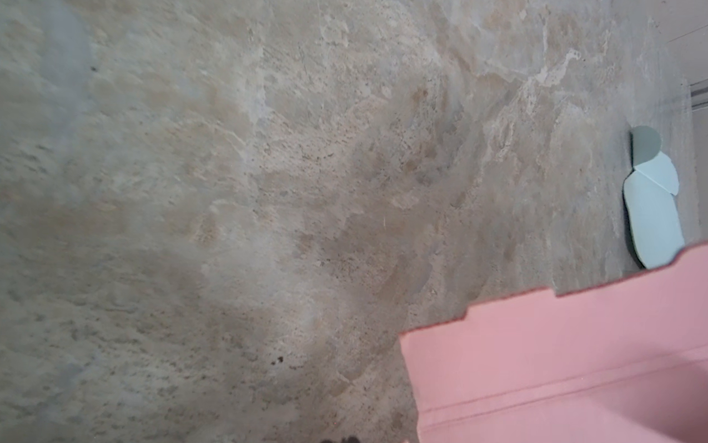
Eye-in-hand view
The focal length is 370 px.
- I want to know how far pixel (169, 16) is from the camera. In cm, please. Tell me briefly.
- 10.9 cm, roughly.
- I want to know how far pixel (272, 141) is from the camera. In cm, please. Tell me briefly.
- 12.6 cm, roughly.
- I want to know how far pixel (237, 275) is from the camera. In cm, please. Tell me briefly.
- 11.3 cm, roughly.
